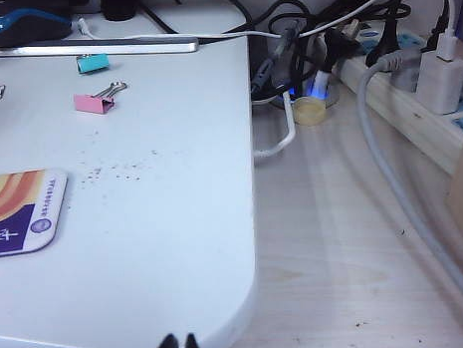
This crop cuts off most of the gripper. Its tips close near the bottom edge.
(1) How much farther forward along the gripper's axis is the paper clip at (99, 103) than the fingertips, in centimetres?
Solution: about 25.4 cm
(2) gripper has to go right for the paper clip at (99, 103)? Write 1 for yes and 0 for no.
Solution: 0
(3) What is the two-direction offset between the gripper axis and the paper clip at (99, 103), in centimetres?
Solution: left by 9.3 cm, then down by 5.9 cm
